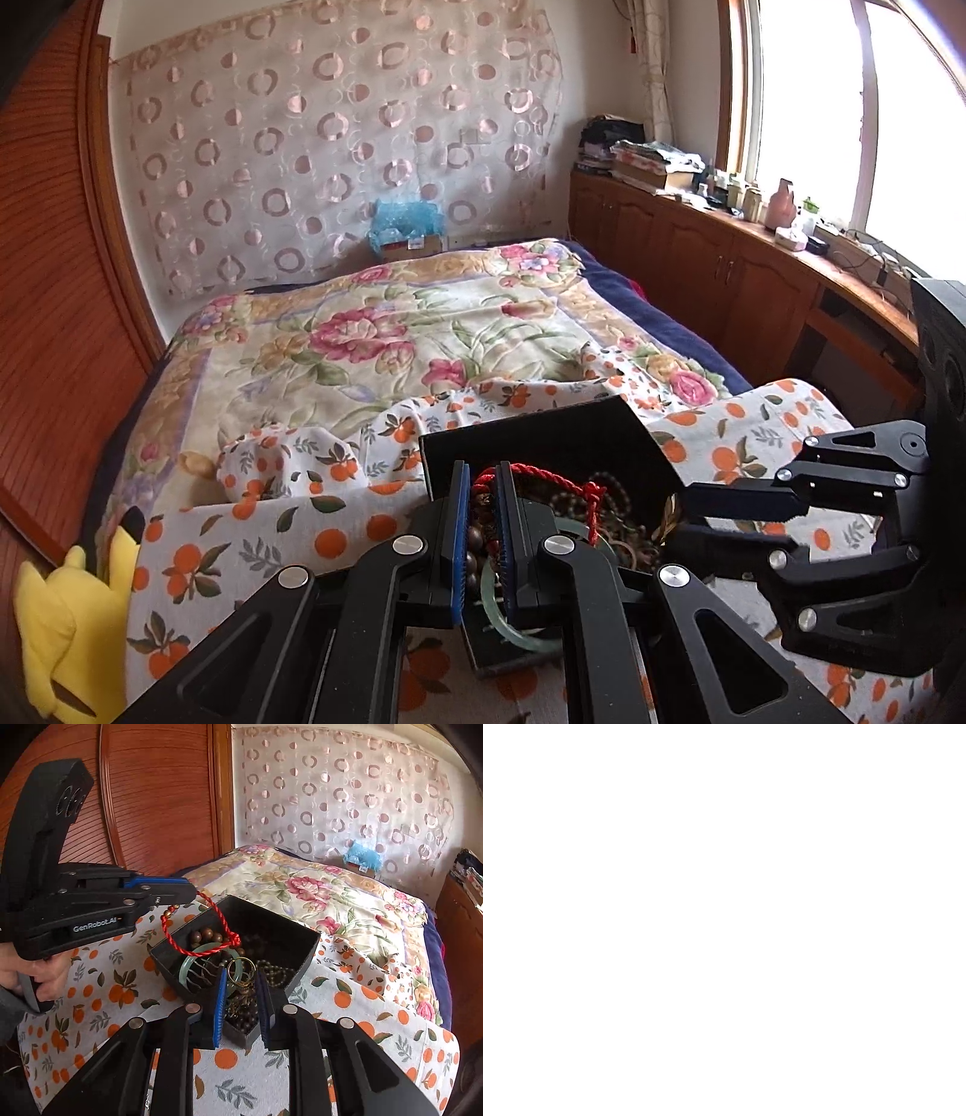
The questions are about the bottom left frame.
How far from the camera would you say the wooden wardrobe seen at 151,798 is? Use centimeters. Reply in plain English.
=> Approximately 68.2 centimetres.
How far from the camera would you say the point at 163,807 is? Use centimeters. Reply in plain English.
=> Approximately 77.1 centimetres.
How far from the camera would you say the point at 248,932 is? Use centimeters. Reply in plain English.
=> Approximately 23.9 centimetres.
How far from the camera would you say the point at 378,942 is? Use centimeters. Reply in plain English.
=> Approximately 60.4 centimetres.
How far from the camera would you say the orange-print cloth seen at 378,1013 is? Use centimeters. Reply in plain English.
=> Approximately 15.3 centimetres.
How far from the camera would you say the point at 217,834 is? Use centimeters. Reply in plain English.
=> Approximately 117.6 centimetres.
